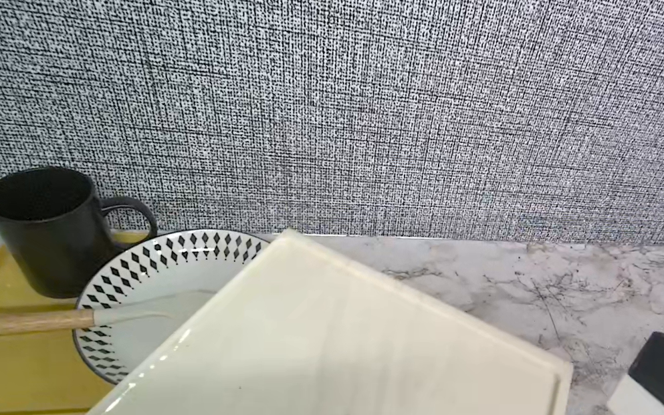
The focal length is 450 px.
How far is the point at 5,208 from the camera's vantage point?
51.1 cm

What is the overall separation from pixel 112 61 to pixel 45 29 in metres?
0.052

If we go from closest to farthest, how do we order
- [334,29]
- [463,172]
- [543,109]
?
1. [334,29]
2. [543,109]
3. [463,172]

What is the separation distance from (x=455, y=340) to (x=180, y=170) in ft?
1.479

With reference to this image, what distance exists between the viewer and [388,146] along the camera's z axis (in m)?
0.587

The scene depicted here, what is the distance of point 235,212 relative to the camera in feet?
2.087

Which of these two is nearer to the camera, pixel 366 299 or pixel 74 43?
pixel 366 299

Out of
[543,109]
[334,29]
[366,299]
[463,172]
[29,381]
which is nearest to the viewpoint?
[366,299]

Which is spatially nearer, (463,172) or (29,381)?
(29,381)

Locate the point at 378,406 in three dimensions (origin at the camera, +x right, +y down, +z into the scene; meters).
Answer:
(0.023, 0.091, 0.210)

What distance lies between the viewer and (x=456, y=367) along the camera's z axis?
8.96 inches

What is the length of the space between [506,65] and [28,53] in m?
0.485

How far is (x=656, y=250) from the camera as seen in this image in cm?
63.2

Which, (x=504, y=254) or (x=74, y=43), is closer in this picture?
(x=74, y=43)

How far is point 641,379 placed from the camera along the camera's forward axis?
0.553 ft

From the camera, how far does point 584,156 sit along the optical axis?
0.585 m

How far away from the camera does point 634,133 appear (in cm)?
56.4

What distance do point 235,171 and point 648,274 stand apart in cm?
61.4

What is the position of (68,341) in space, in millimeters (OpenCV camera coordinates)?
(-239, 124, 490)

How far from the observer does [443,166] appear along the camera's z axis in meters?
0.600

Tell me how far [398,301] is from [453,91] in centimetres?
36.0

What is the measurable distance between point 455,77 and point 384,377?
0.409 meters

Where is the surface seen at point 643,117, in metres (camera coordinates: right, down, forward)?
(0.423, -0.121, 0.550)
